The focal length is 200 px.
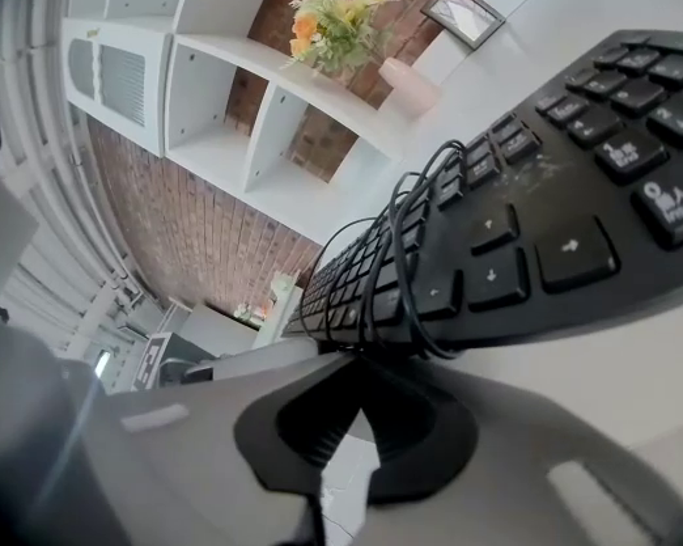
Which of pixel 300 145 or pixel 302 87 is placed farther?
pixel 300 145

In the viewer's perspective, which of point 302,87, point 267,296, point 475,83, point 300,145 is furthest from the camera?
point 267,296

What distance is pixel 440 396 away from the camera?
62 mm

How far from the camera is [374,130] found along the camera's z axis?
0.879ft

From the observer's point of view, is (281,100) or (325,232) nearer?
(281,100)

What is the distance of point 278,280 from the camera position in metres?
1.039

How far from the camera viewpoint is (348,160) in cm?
51.1

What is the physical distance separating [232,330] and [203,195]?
1.602 m

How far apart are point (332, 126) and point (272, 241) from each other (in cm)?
66.0

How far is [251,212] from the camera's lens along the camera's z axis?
87.7 cm

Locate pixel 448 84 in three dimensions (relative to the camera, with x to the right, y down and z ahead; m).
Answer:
(0.200, -0.363, 0.251)

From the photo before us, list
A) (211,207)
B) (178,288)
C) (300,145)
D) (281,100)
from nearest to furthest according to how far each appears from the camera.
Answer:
(281,100)
(300,145)
(211,207)
(178,288)

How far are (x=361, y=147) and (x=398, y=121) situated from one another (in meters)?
0.120

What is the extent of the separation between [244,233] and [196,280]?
1134 mm

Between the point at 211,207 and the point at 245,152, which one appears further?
the point at 211,207

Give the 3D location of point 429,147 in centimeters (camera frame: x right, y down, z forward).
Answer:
(11.5, -16.5, 21.4)

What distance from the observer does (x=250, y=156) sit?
334 mm

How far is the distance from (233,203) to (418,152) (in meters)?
0.885

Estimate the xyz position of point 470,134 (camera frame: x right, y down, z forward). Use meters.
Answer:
(0.127, -0.138, 0.145)

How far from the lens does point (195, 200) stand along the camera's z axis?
88.5 centimetres

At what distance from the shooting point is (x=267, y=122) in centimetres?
29.2

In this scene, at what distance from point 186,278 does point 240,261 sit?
3.319 ft

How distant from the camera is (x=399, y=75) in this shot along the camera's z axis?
0.246 meters
